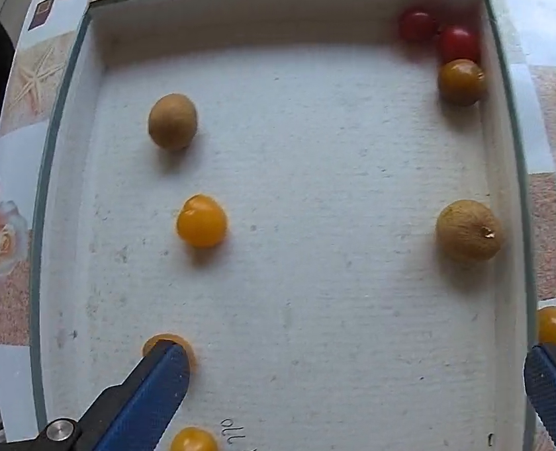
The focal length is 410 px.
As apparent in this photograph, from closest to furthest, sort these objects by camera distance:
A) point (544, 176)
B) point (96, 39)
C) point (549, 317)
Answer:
1. point (549, 317)
2. point (544, 176)
3. point (96, 39)

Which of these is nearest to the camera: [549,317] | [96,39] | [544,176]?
[549,317]

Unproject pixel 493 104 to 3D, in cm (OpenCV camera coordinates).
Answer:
(9.7, -5.7, 16.3)

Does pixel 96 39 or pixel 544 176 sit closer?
pixel 544 176

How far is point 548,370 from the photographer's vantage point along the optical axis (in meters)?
0.08

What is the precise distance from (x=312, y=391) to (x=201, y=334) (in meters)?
0.05

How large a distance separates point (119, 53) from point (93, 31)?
2.4 cm

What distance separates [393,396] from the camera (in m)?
0.16

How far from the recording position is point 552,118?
0.577 ft

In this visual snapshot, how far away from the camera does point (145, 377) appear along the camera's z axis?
0.09 metres

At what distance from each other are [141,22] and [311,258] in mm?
159

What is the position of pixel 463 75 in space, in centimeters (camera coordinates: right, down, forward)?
(8.3, -7.0, 16.4)

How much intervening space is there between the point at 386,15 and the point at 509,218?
12.0 cm

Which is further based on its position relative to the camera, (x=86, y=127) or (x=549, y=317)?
(x=86, y=127)

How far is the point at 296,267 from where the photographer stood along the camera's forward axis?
175 mm

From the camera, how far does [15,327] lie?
0.20 metres

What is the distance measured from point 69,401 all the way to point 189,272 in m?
0.09

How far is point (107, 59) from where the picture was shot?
210mm

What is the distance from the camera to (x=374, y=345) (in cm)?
16.5

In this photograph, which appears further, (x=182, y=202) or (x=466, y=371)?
(x=182, y=202)

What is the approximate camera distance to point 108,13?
0.624 feet

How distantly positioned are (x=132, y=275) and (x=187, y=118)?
0.08 meters

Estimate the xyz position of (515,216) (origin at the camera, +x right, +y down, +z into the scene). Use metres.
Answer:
(0.095, -0.004, 0.145)
